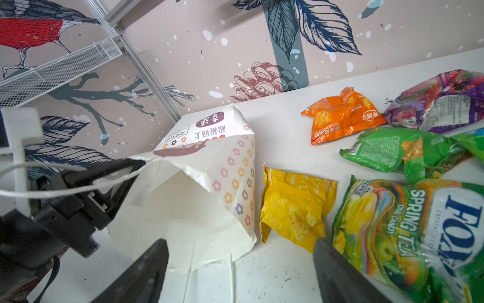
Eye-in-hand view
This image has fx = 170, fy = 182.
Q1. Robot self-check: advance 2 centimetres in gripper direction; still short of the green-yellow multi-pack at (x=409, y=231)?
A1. Yep.

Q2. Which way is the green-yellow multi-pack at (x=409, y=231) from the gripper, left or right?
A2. Right.

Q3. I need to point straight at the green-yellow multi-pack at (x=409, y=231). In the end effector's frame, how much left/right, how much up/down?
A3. Right: 14.8 centimetres and down: 3.9 centimetres.

